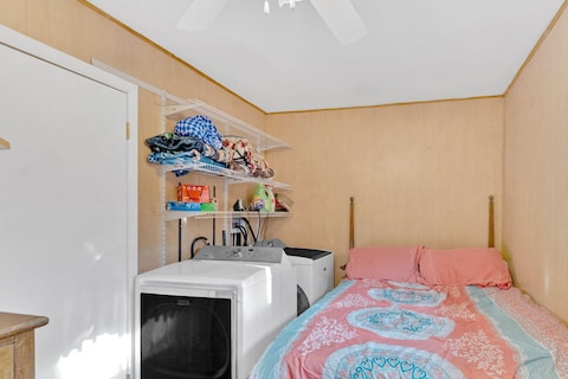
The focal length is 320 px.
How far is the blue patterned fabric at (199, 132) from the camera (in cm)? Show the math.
Edge pixels: (174, 124), (222, 142)
Real size ≈ 31.4 cm
Size in the image = sqrt((222 - 174)^2 + (142 - 124)^2) = 51 px
Depth = focal length * real size / size in the image = 320 * 31.4 / 51 = 197.0 cm
